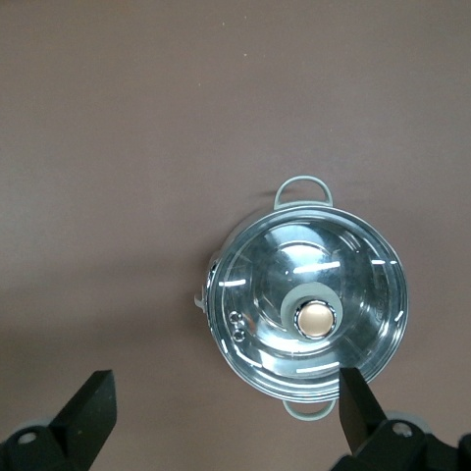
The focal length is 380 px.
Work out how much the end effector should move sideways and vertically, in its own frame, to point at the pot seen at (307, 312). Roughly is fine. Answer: right 0.07 m and down 0.05 m
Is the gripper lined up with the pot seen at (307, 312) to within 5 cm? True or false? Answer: false
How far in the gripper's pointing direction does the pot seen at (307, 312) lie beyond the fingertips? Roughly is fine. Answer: 0.24 m
